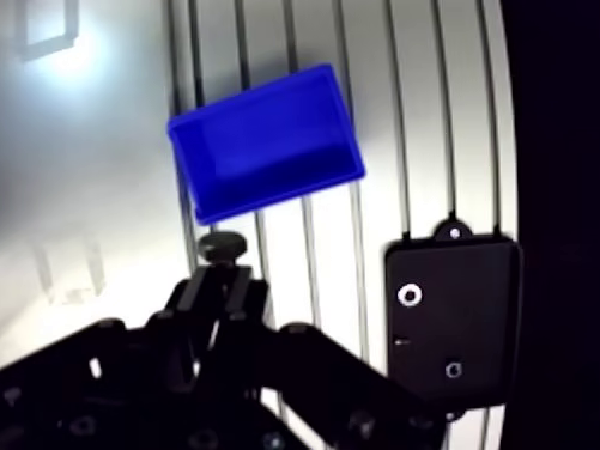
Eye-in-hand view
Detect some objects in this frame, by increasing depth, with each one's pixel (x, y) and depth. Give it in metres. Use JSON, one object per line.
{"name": "metal nut", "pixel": [82, 426], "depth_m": 0.080}
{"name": "metal nut", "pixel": [422, 423], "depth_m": 0.092}
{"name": "metal nut", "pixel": [362, 423], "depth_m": 0.094}
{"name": "blue plastic bin", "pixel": [292, 135], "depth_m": 0.453}
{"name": "white ring", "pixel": [454, 370], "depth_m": 0.489}

